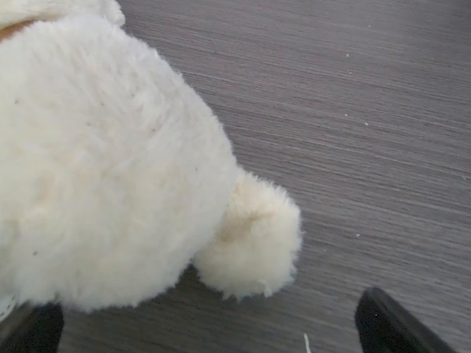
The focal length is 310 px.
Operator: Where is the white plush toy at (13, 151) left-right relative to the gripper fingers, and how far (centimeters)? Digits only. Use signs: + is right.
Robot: -5.0
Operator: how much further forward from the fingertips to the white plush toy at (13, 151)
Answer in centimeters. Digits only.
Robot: 1.0
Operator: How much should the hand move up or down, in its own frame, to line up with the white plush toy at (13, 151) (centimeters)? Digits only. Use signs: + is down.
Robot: -4.6
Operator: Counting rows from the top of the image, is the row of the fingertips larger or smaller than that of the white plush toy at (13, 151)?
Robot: larger
